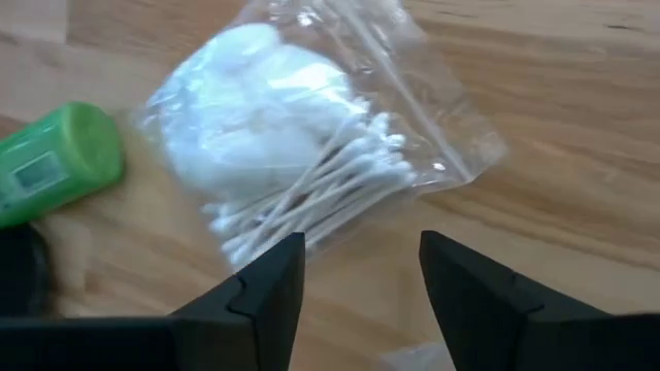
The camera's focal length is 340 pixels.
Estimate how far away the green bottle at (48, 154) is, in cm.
15.2
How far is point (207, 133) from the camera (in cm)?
13.4
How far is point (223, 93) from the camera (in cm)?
13.3
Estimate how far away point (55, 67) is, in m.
0.175
